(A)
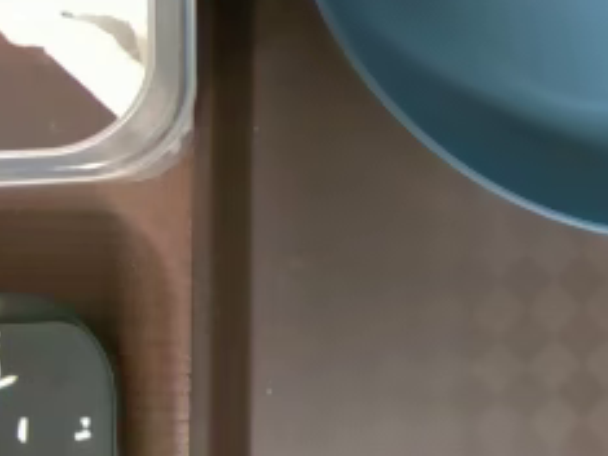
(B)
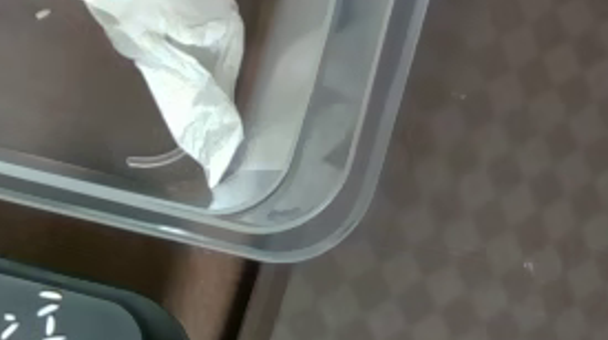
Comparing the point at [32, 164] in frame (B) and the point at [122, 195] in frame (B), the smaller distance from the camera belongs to the point at [122, 195] in frame (B).
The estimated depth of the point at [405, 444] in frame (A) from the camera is 250 mm.
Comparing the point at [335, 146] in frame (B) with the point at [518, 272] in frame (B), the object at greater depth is the point at [518, 272] in frame (B).
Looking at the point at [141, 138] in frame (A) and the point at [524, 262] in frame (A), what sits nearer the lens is the point at [141, 138] in frame (A).
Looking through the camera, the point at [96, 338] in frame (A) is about 253 mm away.
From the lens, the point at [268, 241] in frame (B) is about 138 mm away.
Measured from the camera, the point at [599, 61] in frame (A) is 252 mm away.
